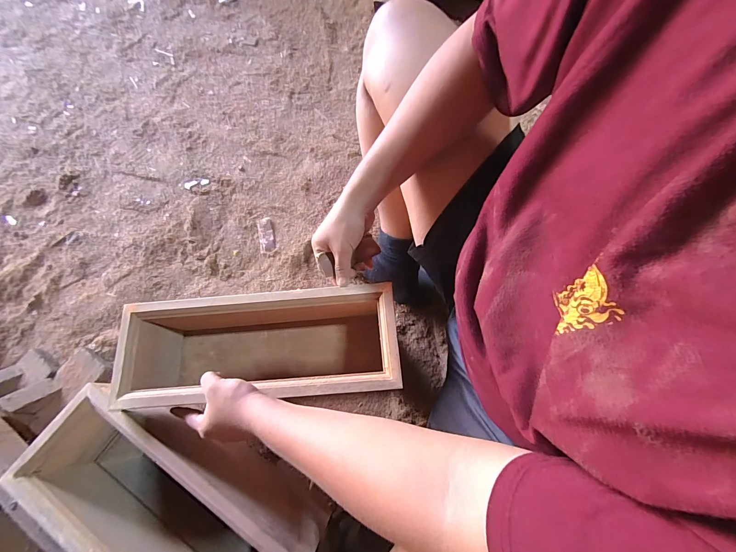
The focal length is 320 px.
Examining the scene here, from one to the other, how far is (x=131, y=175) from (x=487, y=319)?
993mm

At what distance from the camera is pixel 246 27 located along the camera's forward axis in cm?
106.4

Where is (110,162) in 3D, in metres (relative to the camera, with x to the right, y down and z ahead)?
(-0.702, -0.309, 0.886)

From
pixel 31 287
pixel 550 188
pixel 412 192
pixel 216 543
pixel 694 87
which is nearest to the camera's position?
pixel 694 87

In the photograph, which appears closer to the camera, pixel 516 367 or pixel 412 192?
pixel 516 367

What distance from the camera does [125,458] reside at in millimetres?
597

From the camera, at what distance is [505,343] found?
265mm

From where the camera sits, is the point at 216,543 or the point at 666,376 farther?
the point at 216,543

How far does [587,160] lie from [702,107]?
0.196 feet

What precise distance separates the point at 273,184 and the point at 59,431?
640 millimetres

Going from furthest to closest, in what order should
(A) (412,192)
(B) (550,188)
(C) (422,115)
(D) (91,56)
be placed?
(D) (91,56) → (A) (412,192) → (C) (422,115) → (B) (550,188)

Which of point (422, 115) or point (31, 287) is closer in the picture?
point (422, 115)

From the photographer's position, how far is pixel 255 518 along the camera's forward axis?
408 millimetres

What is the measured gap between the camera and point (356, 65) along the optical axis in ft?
3.124

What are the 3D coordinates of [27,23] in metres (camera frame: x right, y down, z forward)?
(-1.117, -0.827, 1.065)

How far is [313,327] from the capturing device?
57.3 cm

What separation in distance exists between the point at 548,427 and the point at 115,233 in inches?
38.54

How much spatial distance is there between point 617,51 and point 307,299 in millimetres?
397

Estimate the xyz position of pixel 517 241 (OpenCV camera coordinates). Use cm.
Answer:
(12.2, -2.8, 26.5)

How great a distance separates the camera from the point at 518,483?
0.688 feet

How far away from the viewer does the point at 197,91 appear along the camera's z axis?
3.175 ft

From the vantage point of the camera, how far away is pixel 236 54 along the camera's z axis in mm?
1021

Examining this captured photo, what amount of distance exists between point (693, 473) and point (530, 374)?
0.112 meters
